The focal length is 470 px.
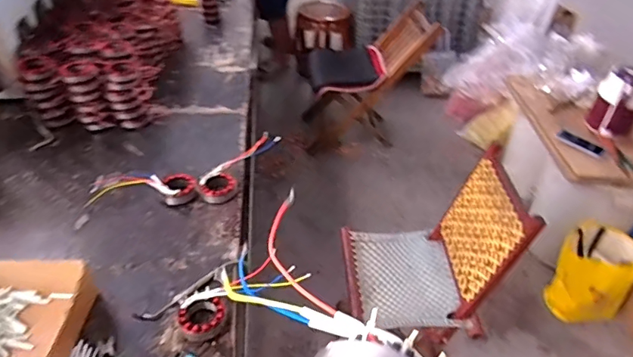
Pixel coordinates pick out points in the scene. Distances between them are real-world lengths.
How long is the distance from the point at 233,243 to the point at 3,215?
560 millimetres

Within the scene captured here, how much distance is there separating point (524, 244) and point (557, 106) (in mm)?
924

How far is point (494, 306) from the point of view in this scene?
1.594 metres

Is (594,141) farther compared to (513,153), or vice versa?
(513,153)

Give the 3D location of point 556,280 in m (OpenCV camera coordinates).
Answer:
(0.781, 0.331, 1.461)

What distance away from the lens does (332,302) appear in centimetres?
159.6

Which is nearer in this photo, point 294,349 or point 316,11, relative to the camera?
point 294,349

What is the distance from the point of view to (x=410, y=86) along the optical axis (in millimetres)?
2566

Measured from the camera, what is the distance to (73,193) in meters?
1.236

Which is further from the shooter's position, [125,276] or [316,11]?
[316,11]

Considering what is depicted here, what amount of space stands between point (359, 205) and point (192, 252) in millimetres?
1038

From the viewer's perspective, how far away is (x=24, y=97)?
139.0cm

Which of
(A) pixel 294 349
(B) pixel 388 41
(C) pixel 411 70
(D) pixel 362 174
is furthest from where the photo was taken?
(C) pixel 411 70

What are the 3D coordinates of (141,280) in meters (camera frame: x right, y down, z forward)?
(-0.355, 0.209, 0.992)

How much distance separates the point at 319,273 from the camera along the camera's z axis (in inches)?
65.77

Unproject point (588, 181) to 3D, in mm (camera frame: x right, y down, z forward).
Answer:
(824, 8, 1349)

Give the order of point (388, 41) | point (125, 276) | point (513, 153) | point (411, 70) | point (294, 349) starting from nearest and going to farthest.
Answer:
point (125, 276)
point (294, 349)
point (513, 153)
point (388, 41)
point (411, 70)

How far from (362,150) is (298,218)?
21.36 inches

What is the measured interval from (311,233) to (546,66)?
1094 millimetres

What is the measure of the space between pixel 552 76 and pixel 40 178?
1706 mm

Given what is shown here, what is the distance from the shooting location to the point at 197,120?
4.803 ft

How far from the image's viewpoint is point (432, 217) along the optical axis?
77.58 inches

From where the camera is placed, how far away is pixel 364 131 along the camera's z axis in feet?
7.256
